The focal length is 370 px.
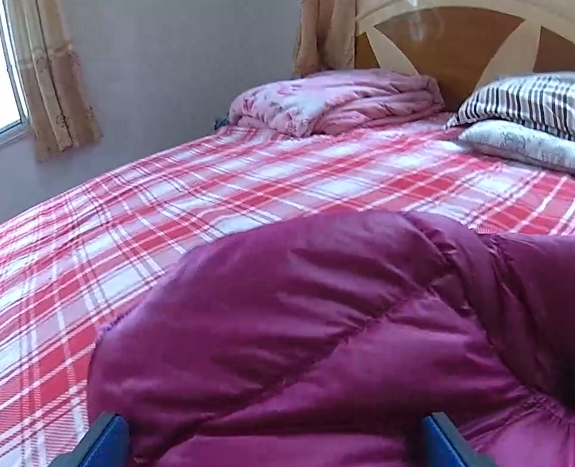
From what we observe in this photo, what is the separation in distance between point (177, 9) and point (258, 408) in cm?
216.6

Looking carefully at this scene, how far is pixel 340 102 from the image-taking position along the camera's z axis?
89.4 cm

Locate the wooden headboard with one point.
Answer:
[476,21]

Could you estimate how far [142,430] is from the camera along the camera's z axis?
0.091 meters

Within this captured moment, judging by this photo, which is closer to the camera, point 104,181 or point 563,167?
point 563,167

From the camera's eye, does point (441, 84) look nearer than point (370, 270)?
No

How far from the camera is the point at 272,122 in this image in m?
0.971

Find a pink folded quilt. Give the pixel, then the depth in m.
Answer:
(339, 98), 0.897 m

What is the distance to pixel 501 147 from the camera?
56.2cm

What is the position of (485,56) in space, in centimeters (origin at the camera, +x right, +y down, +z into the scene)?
(55.2, -53.3, 84.8)

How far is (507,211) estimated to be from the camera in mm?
390

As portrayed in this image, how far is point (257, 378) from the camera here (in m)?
0.098

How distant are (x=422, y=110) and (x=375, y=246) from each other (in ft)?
3.238

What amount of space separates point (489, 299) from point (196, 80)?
2.069m

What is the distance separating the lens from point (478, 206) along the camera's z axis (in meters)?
0.408

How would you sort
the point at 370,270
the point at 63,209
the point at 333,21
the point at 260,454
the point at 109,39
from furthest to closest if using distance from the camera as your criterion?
the point at 109,39
the point at 333,21
the point at 63,209
the point at 370,270
the point at 260,454

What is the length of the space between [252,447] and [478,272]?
0.101m

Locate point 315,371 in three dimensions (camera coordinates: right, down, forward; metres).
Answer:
(0.008, 0.039, 0.100)

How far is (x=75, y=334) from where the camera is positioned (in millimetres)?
303
